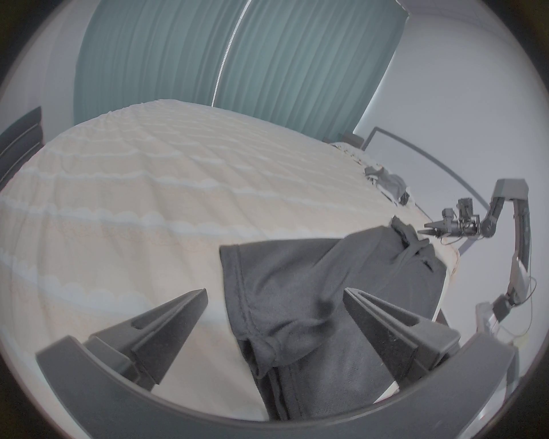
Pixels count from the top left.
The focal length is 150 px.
**What's the camera depth reading for point column 193, row 210?
A. 0.219 m
B. 0.499 m
C. 0.331 m
D. 0.146 m**
D

**What's the camera depth reading for point column 330, row 253?
A. 0.306 m
B. 0.088 m
C. 0.164 m
D. 0.047 m**
C

**What's the camera depth reading for point column 189, row 178?
A. 0.180 m
B. 0.114 m**
A

**What's the camera depth reading for point column 325, row 184?
A. 0.720 m
B. 0.364 m
C. 1.427 m
D. 2.827 m**
B

**What's the camera depth reading for point column 255, row 189?
A. 0.455 m
B. 0.221 m**
B

**What's the camera depth reading for point column 381, row 180?
A. 0.651 m
B. 0.310 m**
A

**what is distance of point column 315, row 201 to the camera
A. 0.268 m
B. 0.438 m**
A

**Kindly provide the distance between point column 315, row 201 and point column 325, row 184.
A. 0.279 m
B. 0.418 m
C. 0.125 m
D. 0.187 m**
C

